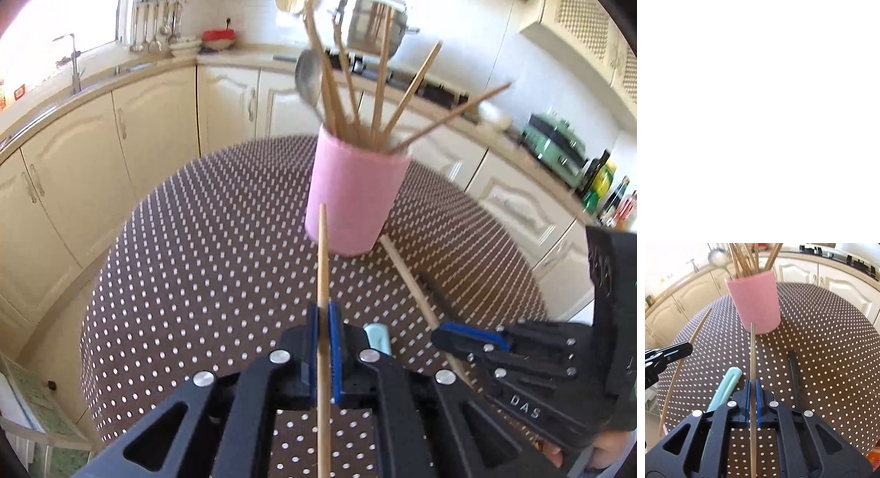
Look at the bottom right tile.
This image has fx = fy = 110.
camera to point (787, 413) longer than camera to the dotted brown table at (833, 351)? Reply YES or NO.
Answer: NO
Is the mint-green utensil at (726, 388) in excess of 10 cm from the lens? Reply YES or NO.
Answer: YES
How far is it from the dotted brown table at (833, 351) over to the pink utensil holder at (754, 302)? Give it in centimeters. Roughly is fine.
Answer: 15 cm
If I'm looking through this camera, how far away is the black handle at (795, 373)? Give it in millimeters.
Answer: 150 mm
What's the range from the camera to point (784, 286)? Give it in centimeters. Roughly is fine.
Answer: 30 cm
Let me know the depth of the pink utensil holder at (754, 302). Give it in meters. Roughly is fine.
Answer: 0.15 m
